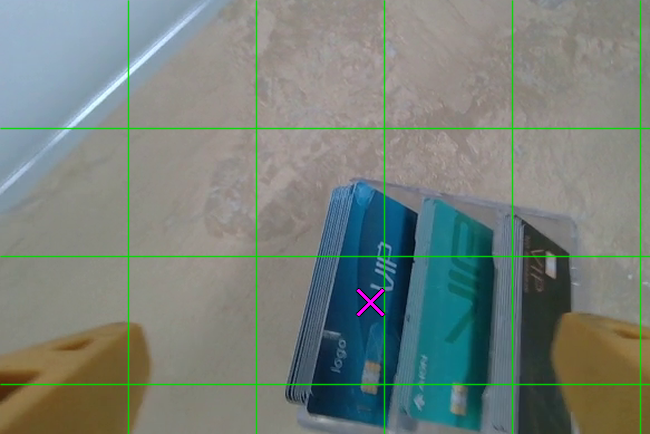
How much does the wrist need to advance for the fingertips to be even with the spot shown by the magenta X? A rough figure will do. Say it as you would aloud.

Seven centimetres.

